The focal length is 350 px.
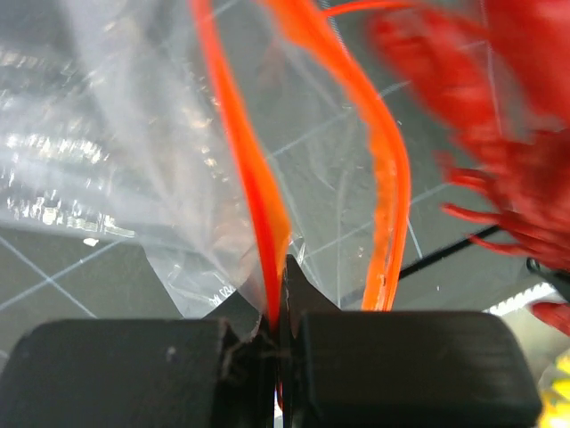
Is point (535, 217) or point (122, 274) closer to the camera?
point (535, 217)

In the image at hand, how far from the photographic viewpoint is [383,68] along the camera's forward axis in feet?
0.883

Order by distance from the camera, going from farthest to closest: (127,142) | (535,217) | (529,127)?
(529,127)
(127,142)
(535,217)

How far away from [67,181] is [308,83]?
0.206 metres

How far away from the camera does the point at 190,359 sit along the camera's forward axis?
0.111ft

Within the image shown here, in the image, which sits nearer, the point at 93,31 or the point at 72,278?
the point at 93,31

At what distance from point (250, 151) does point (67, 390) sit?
266mm

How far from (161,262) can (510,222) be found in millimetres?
280

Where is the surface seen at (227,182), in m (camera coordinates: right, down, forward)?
(-0.049, -0.028, 0.295)

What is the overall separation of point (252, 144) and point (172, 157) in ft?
0.215

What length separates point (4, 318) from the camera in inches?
13.06

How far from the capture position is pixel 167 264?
325 mm

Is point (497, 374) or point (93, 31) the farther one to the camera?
point (93, 31)

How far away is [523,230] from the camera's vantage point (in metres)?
0.210

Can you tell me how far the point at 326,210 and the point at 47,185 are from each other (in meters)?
0.233

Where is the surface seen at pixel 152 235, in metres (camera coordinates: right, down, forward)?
(-0.118, 0.018, 0.309)

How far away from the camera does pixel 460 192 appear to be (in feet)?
1.099

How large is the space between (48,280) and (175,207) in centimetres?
14.4

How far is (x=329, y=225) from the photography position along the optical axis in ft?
1.088

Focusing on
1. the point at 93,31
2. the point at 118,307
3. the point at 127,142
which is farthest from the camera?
the point at 118,307

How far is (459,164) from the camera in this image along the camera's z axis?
0.320 m

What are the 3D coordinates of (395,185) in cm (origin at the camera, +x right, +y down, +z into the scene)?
(10.2, -2.8, 32.4)

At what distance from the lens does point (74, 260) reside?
1.023 feet
